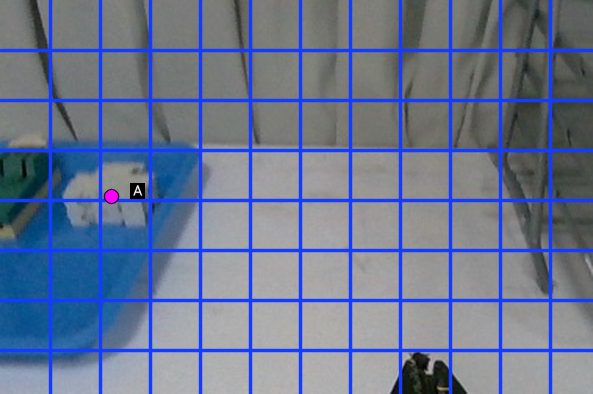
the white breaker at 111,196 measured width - 87 mm
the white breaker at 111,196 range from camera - 584 mm
